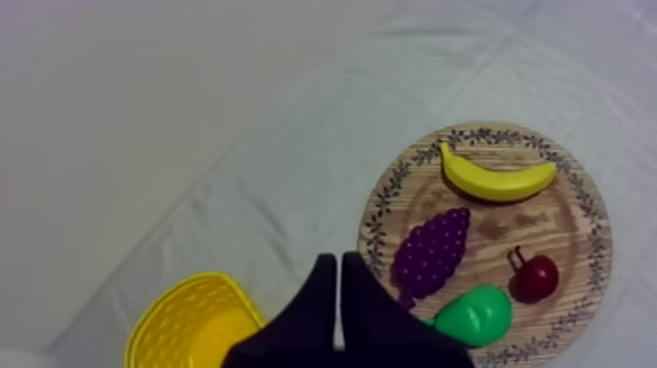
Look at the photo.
Tell me how far into the scene the basket located at <190, 324> sits, measured from the camera.
A: 23.1 centimeters
B: 46.1 centimeters
B

Is the grapes located at <432, 253> in excess of 20 centimeters from the lens?
A: Yes
B: No
A

Depth reading at the spot at pixel <496, 263>?
A: 70.7 centimeters
B: 42.0 centimeters
B

depth of the spot at pixel <617, 334>
A: 152.1 centimeters
B: 33.5 centimeters
C: 91.8 centimeters
D: 55.4 centimeters
B

I want to know how far the spot at pixel <286, 175> is from the camera.
A: 54.8 centimeters
B: 117.7 centimeters
A

Depth of the spot at pixel <487, 209> from the viewer?
A: 44.8 centimeters
B: 90.8 centimeters
A

